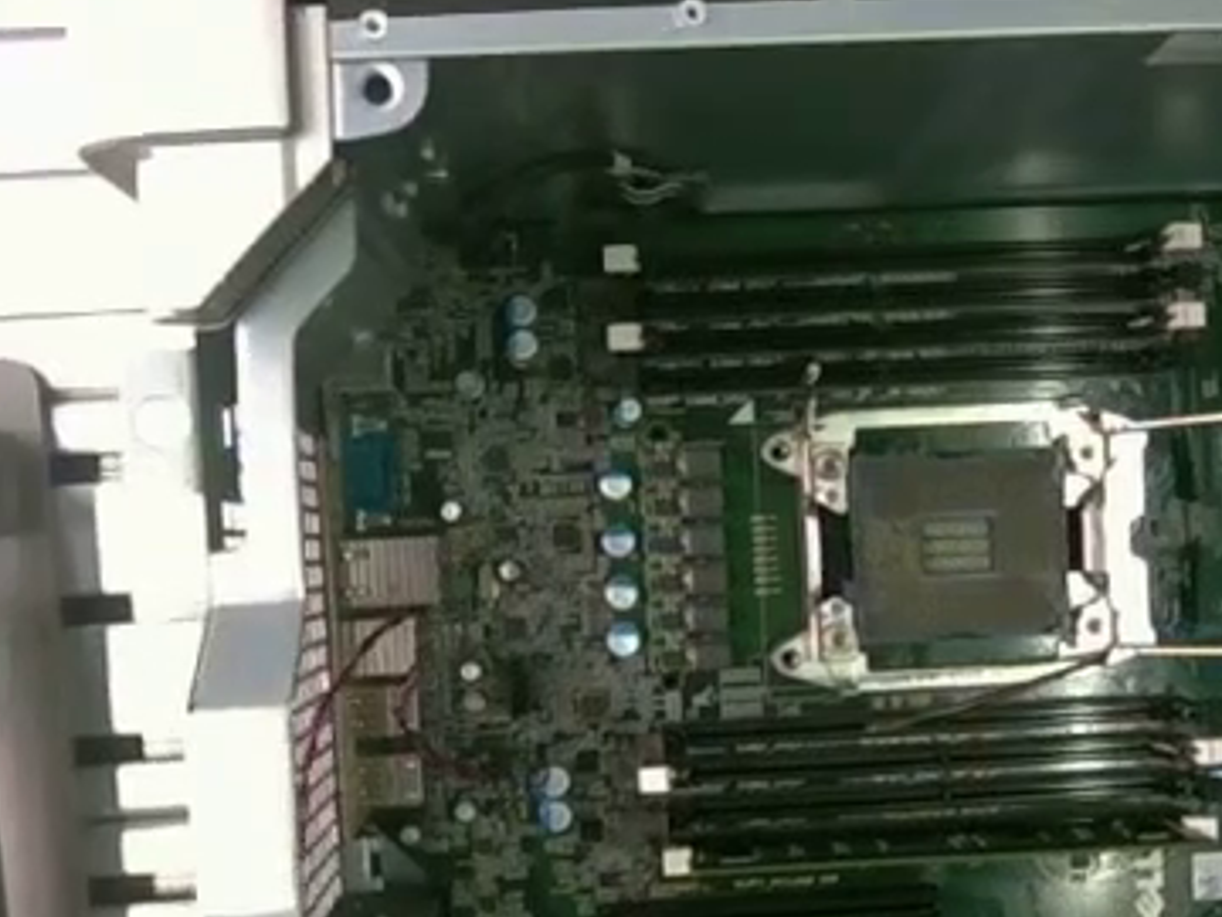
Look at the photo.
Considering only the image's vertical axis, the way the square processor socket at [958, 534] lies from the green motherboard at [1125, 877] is up.
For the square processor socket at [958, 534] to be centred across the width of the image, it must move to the left.
